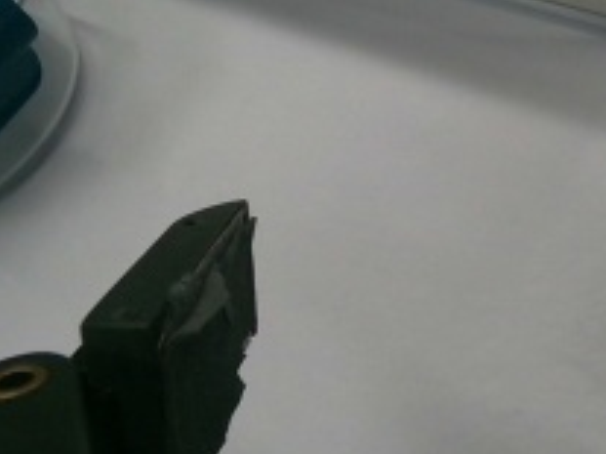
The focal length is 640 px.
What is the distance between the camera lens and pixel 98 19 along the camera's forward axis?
306 mm

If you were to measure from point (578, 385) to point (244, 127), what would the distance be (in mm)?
150

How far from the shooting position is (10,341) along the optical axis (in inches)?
9.07

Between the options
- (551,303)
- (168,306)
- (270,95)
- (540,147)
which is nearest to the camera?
(168,306)

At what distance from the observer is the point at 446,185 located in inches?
8.09

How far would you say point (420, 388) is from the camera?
0.177m

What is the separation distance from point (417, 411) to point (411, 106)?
10.8 centimetres

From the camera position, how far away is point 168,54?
0.918ft

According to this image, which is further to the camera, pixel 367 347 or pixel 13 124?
pixel 13 124

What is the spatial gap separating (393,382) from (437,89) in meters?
0.107

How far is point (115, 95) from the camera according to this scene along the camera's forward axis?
277 millimetres

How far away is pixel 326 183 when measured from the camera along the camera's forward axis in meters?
0.221

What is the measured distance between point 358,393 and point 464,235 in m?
0.058

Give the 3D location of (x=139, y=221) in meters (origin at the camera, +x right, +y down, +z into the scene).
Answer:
(-0.057, -0.002, 0.239)

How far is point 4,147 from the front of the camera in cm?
25.3

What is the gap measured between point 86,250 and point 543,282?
0.518 feet

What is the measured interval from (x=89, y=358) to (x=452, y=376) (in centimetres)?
12.5

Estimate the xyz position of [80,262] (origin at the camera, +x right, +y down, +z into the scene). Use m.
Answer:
(-0.076, 0.012, 0.238)

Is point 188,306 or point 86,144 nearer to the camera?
point 188,306

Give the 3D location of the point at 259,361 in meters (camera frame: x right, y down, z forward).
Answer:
(-0.012, 0.040, 0.197)

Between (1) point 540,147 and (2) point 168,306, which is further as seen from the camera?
(1) point 540,147

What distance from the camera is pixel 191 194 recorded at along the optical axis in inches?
9.35

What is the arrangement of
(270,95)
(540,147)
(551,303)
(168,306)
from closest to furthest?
(168,306)
(551,303)
(540,147)
(270,95)
